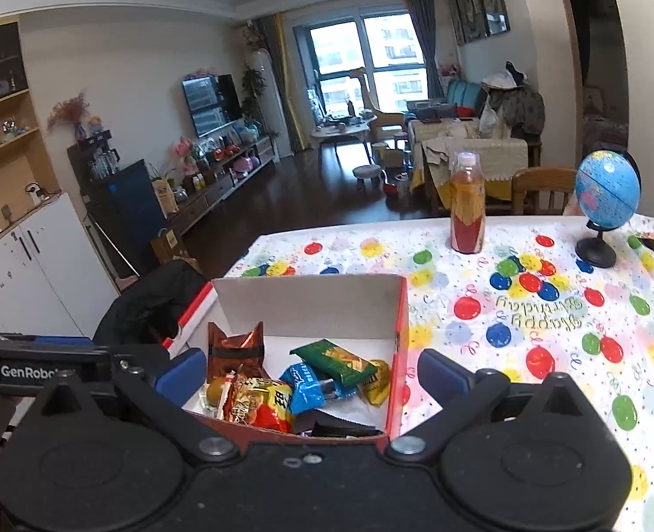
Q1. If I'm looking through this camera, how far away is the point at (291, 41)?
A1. 4066 mm

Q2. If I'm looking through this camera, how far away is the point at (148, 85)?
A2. 2427 mm

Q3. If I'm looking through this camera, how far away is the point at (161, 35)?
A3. 2453 mm

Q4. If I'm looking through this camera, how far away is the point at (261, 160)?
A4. 4079 mm

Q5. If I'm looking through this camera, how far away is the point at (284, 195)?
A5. 3287 mm

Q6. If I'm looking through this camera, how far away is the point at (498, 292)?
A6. 467 mm

